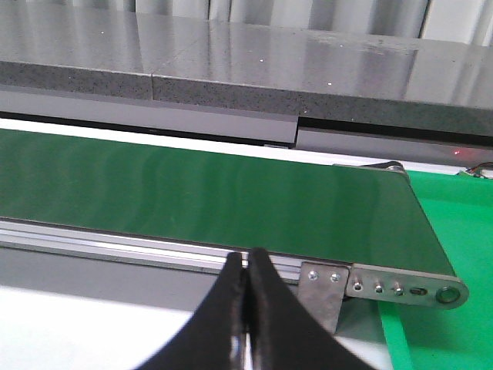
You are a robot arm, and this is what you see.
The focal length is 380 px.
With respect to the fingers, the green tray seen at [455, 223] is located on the right.
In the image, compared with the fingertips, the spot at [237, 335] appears lower.
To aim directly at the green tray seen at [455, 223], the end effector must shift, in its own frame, down.
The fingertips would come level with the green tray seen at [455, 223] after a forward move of 30.4 cm.
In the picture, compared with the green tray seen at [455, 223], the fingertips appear lower.
